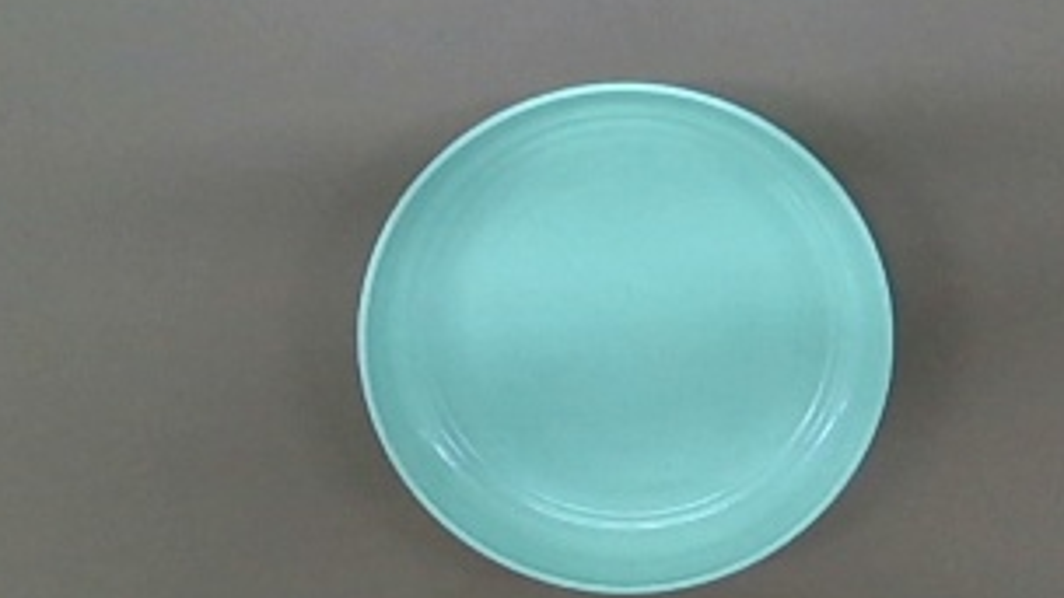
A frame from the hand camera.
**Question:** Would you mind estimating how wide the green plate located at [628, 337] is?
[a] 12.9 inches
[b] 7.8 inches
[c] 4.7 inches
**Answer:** [b]

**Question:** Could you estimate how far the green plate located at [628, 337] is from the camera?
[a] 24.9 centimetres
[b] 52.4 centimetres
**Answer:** [b]

